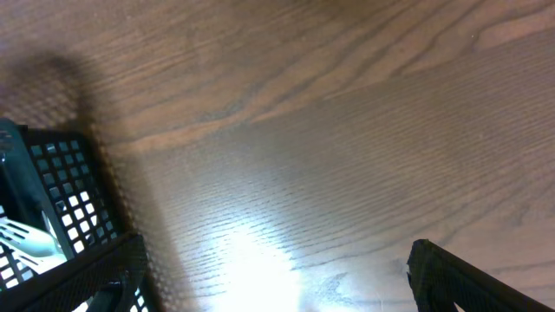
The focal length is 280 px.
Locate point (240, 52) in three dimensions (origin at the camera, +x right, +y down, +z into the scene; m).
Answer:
(-0.033, -0.098, 0.269)

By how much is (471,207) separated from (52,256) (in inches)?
16.76

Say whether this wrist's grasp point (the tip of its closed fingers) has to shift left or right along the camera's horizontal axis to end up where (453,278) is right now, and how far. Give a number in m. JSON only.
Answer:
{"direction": "right", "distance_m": 0.047}

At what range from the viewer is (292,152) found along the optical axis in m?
0.281

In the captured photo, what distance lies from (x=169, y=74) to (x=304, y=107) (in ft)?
0.449

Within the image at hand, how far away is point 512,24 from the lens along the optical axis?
253 mm

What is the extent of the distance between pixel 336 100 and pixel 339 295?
0.683 ft

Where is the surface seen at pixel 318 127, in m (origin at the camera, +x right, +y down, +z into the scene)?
(0.043, -0.026, 0.276)

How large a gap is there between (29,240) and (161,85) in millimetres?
205

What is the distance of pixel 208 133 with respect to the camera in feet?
0.928

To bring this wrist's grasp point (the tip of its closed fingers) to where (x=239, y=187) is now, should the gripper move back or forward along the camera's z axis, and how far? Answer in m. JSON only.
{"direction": "forward", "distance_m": 0.195}

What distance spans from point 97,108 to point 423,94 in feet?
1.060

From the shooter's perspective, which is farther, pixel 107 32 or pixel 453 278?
pixel 107 32

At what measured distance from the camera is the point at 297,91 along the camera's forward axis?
0.272 m

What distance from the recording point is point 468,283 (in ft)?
0.221

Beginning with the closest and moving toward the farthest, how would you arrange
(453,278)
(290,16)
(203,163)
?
(453,278)
(290,16)
(203,163)

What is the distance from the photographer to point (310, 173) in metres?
0.284

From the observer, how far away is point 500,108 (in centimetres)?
26.4

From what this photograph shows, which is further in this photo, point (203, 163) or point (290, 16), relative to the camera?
point (203, 163)

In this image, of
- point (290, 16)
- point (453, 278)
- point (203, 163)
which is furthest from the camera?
point (203, 163)

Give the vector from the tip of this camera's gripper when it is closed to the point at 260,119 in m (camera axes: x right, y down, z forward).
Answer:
(-0.014, -0.070, 0.183)

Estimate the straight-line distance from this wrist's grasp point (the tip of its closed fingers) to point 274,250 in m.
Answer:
0.214

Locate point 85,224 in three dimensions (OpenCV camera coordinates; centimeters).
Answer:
(-16.7, 6.2, 24.6)

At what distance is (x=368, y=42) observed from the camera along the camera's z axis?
0.858ft

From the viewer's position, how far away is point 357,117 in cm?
27.3

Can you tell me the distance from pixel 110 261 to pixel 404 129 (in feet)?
0.868

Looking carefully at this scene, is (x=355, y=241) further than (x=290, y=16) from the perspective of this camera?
Yes
